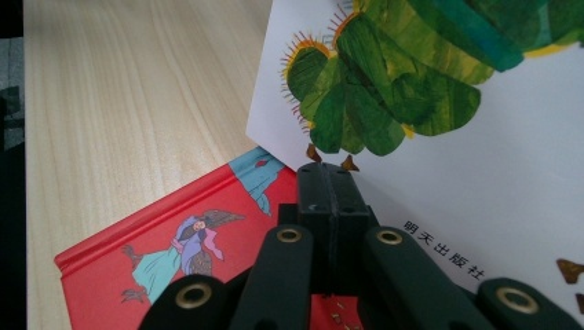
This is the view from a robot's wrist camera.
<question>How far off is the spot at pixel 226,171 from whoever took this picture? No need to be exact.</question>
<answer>About 12 cm.</answer>
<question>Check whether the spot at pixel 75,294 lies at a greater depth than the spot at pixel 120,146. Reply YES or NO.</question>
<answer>NO.</answer>
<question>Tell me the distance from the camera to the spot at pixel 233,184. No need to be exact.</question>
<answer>About 12 cm.</answer>
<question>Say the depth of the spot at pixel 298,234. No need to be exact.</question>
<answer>About 6 cm.</answer>
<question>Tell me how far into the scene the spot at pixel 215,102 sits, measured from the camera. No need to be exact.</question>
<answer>About 16 cm.</answer>
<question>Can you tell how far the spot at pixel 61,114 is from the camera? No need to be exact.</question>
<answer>About 16 cm.</answer>
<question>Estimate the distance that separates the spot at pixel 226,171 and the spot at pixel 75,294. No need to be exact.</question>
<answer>About 7 cm.</answer>
